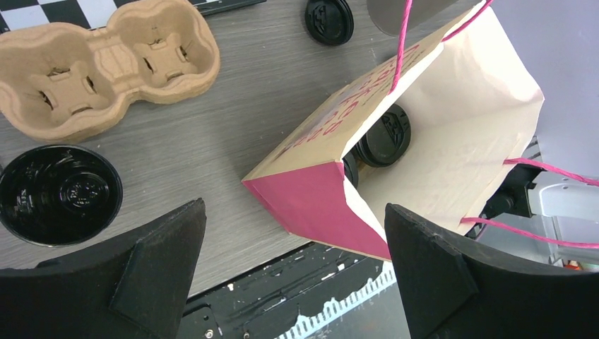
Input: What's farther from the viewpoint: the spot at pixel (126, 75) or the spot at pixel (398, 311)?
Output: The spot at pixel (398, 311)
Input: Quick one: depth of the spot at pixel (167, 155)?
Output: 39.5 centimetres
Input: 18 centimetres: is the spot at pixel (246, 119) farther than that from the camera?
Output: Yes
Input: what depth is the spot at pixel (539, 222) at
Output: 73.6 centimetres
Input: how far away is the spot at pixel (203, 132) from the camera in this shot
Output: 41.5 centimetres
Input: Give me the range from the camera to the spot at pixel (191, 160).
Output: 40.7 centimetres
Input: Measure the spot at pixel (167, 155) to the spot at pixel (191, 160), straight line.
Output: 3.0 centimetres
